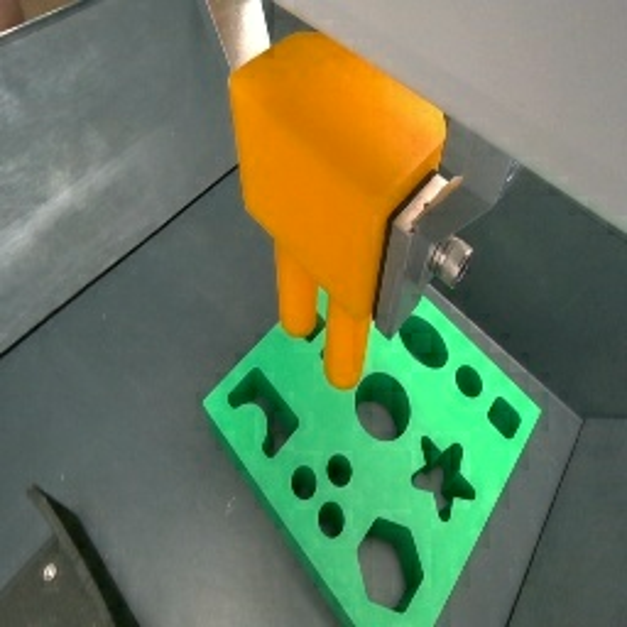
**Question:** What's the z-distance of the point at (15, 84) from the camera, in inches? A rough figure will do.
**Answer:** 16 in

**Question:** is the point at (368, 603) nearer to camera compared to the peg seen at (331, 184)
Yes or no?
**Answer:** no

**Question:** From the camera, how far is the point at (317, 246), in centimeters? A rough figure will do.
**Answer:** 14 cm

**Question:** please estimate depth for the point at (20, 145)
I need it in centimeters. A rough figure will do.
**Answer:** 42 cm

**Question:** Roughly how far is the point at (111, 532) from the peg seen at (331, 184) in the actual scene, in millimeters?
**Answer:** 343 mm

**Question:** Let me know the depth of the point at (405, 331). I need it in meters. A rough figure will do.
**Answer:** 0.43 m

